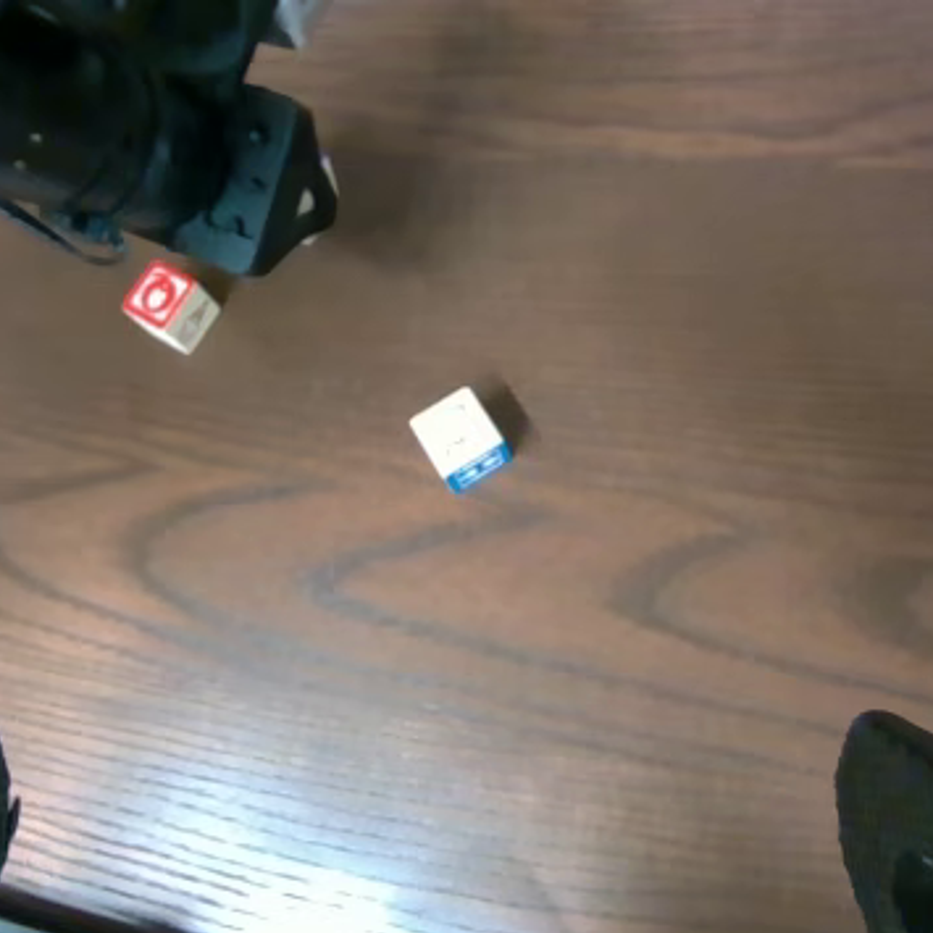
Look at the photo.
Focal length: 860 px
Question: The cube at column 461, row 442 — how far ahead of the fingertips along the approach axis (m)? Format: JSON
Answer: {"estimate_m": 0.263}

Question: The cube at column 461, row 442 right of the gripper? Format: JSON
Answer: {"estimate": true}

